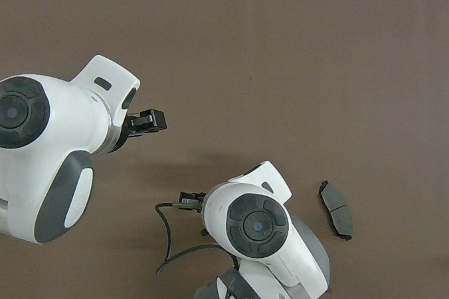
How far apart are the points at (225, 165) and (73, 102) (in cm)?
43.9
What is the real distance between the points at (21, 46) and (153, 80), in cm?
27.5
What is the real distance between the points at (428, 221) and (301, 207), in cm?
24.3
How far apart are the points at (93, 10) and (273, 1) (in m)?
0.366
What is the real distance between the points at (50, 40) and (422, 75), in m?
0.743
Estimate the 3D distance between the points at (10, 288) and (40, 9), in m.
0.550
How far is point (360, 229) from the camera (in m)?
0.859
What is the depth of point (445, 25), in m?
0.924
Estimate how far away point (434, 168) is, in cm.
88.6
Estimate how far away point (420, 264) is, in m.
0.858
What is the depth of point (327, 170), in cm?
88.3
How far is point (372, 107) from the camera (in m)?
0.895
